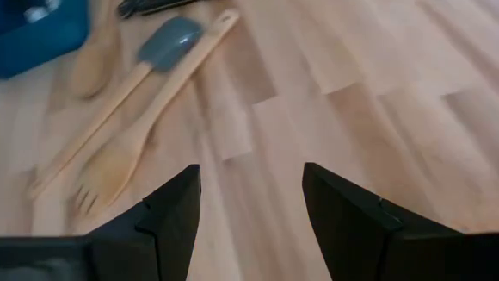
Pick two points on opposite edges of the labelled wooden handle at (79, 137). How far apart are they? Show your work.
True span ≈ 21.3 cm
Endpoints: (29, 194), (148, 63)
Span in pixels = √((148 − 29)² + (194 − 63)²) = 177 px
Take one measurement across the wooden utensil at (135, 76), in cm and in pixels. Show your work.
True span ≈ 29.2 cm
Endpoints: (31, 182), (192, 20)
Span in pixels = √((192 − 31)² + (182 − 20)²) = 228 px
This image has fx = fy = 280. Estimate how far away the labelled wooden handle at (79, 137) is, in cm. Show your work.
Distance from the camera = focal length × true span / span in pixels = 280 × 21.3 / 177 = 33.7 cm
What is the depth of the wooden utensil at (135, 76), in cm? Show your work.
Distance from the camera = focal length × true span / span in pixels = 280 × 29.2 / 228 = 35.9 cm
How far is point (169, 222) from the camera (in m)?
0.07
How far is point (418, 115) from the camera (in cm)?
25.5
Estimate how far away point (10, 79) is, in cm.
44.0
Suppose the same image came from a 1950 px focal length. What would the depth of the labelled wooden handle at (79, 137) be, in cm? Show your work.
Distance from the camera = focal length × true span / span in pixels = 1950 × 21.3 / 177 = 234.7 cm
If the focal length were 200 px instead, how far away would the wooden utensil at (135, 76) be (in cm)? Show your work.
Distance from the camera = focal length × true span / span in pixels = 200 × 29.2 / 228 = 25.6 cm
